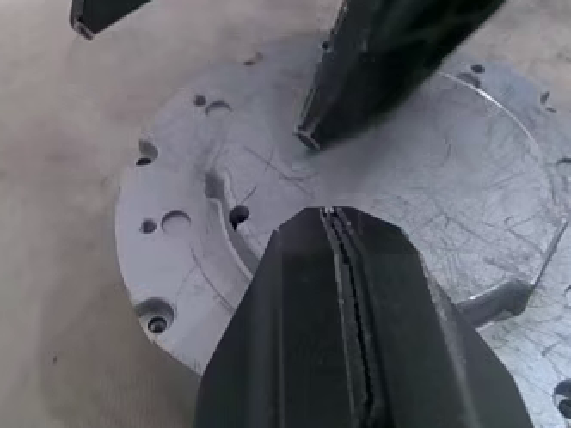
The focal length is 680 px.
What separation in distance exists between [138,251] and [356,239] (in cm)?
4.0

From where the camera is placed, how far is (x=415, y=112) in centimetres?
12.5

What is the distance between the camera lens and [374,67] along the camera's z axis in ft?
0.367

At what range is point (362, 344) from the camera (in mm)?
66

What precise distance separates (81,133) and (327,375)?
11.1 centimetres

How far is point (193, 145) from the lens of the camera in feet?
0.404

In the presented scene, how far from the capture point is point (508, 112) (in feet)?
0.415

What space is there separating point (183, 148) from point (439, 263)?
0.162 feet

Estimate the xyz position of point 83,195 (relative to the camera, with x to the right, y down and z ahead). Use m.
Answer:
(-0.044, -0.004, 0.146)

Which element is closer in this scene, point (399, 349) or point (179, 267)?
point (399, 349)

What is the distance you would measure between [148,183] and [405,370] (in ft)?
0.225

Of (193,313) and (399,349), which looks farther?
(193,313)

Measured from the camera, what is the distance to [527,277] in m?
0.107

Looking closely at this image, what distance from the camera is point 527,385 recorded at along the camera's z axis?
100mm

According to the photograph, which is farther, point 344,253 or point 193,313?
point 193,313

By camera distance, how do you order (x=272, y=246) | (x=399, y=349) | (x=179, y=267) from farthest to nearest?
(x=179, y=267) > (x=272, y=246) > (x=399, y=349)

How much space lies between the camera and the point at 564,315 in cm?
10.5

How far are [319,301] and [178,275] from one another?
42mm

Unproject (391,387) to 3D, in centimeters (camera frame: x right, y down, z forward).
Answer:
(0.9, 1.5, 6.1)

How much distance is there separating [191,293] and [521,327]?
5.1 centimetres

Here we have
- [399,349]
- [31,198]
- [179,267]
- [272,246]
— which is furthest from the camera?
[31,198]

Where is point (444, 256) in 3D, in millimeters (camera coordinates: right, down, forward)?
(25, 7, 109)

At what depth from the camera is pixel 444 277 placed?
10.7cm
